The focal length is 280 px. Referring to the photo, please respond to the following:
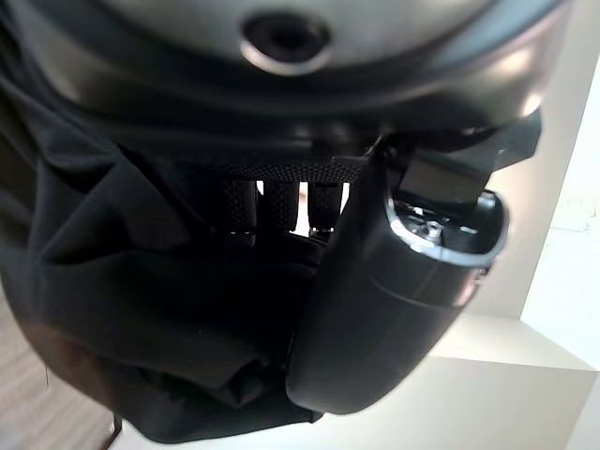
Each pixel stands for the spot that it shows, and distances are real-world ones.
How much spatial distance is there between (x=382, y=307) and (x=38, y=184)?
8.9 cm

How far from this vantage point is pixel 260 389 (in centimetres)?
9.1

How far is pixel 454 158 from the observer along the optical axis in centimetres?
5.9

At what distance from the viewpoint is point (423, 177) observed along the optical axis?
6.0 centimetres

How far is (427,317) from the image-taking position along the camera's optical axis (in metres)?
0.06

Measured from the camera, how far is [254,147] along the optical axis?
6.3 cm

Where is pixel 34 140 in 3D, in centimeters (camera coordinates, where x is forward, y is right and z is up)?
(6.7, -6.7, 2.3)

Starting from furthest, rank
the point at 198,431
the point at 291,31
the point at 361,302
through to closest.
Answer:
the point at 198,431 > the point at 361,302 > the point at 291,31

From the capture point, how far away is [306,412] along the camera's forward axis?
0.309 feet

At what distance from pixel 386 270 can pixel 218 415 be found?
0.08 m

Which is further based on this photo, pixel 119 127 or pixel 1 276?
pixel 1 276

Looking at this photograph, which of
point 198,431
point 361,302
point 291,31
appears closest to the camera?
point 291,31

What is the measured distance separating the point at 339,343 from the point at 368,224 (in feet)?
0.10

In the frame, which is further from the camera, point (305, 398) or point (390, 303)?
point (305, 398)

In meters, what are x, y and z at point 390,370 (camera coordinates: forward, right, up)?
(0.073, 0.020, -0.034)

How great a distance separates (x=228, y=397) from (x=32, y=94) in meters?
0.09

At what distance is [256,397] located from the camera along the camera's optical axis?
91mm

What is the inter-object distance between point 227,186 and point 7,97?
0.06 metres

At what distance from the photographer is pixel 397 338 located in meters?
0.07

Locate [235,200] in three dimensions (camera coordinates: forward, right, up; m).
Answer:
(0.111, -0.030, 0.014)

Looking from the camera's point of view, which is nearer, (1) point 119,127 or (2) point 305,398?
(1) point 119,127

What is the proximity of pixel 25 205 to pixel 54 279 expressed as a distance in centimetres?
2.8

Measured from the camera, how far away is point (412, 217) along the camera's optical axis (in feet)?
0.20
